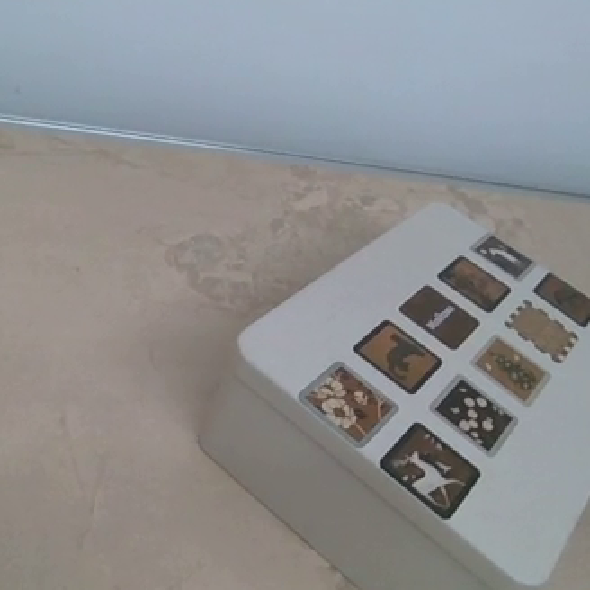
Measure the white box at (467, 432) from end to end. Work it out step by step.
Actual size ≈ 17.7 cm
Endpoints: (302, 290), (575, 525)
Apparent size = √((575 - 302)² + (525 - 290)²) = 360 px
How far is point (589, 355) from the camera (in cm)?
41.6
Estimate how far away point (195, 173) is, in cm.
58.6
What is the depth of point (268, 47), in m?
0.649
